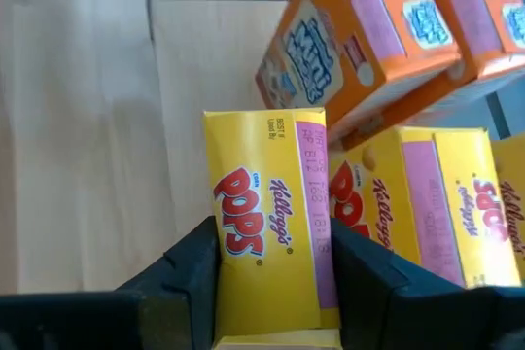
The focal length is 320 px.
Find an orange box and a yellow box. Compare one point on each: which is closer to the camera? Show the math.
Orange box: pixel (357, 50), depth ≈ 13.3 cm
Yellow box: pixel (266, 144), depth ≈ 8.8 cm
Depths: 8.8 < 13.3
Closer: yellow box
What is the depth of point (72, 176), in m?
0.25
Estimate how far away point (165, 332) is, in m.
0.05
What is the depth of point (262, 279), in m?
0.08
